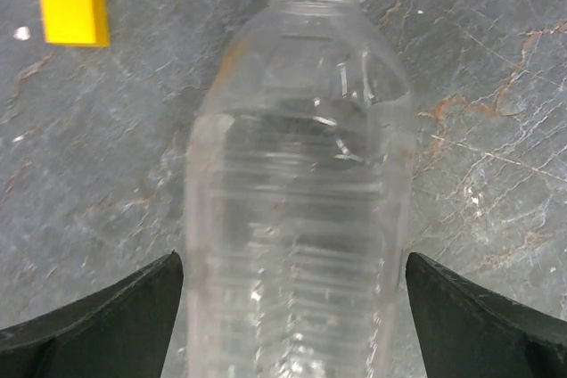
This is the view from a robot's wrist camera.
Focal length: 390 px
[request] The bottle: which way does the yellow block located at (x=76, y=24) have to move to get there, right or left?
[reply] Right
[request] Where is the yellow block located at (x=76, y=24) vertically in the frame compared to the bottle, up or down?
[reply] Up
